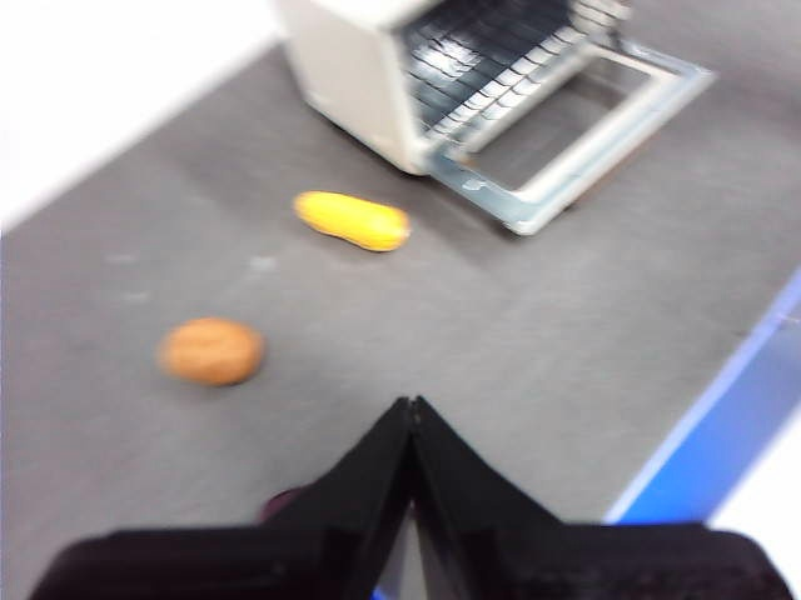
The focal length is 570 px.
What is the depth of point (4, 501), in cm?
52.9
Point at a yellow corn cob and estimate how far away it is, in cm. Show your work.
Location: (371, 225)
Edge pixels: (346, 239), (357, 198)
Apparent size = √((357 − 346)² + (239 − 198)²) = 42 px
Actual size ≈ 4.5 cm
Distance = focal length × actual size / apparent size = 570 × 4.5 / 42 = 61.1 cm
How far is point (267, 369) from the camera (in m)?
0.56
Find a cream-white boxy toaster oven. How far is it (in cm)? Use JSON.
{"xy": [427, 80], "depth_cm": 71.5}
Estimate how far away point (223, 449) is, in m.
0.52
